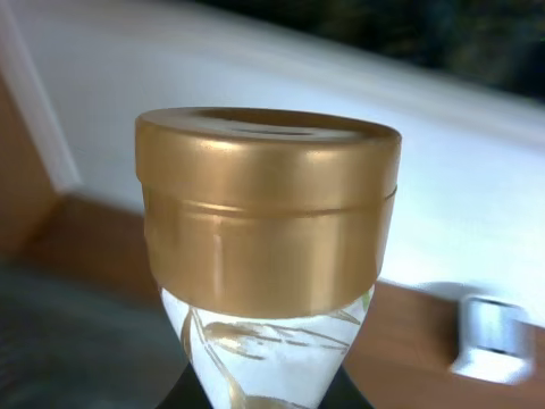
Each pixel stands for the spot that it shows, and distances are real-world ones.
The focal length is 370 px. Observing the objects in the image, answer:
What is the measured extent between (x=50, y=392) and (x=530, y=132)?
71.4cm

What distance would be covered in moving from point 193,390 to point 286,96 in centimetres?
46.6

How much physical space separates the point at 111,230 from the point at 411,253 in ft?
1.817

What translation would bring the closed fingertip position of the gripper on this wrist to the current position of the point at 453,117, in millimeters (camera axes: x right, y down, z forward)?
(232, -144, 372)

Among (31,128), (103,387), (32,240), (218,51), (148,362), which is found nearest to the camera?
(218,51)

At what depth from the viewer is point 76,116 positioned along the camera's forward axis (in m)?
0.587

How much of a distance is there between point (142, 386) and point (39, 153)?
1.391 feet

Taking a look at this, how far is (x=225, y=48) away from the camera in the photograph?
46.4 cm

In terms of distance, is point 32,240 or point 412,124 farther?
point 32,240

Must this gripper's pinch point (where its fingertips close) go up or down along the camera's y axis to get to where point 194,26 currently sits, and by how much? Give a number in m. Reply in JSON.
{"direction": "up", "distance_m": 0.254}

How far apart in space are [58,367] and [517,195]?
698mm

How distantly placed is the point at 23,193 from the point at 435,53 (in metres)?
0.700

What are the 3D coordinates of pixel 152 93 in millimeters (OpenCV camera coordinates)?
(-173, -160, 530)

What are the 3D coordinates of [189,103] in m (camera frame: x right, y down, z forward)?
(-0.120, -0.145, 0.530)

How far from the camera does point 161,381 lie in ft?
1.764

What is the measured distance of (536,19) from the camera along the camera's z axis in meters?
0.507

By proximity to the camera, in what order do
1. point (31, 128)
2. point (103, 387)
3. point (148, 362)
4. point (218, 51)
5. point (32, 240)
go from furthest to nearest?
point (32, 240) > point (31, 128) > point (148, 362) > point (103, 387) > point (218, 51)

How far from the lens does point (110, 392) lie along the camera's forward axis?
509 mm

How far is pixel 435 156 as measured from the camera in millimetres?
509

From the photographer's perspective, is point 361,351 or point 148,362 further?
point 361,351

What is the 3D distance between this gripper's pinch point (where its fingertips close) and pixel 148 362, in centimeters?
53.3

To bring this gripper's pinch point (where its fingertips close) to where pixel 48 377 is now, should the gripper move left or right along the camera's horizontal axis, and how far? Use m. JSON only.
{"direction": "left", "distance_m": 0.308}

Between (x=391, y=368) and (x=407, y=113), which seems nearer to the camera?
(x=407, y=113)

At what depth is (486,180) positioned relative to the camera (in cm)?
52.0

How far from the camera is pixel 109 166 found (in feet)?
2.148

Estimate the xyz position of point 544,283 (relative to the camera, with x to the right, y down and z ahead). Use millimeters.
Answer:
(480, 139, 648)

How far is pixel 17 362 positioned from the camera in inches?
19.90
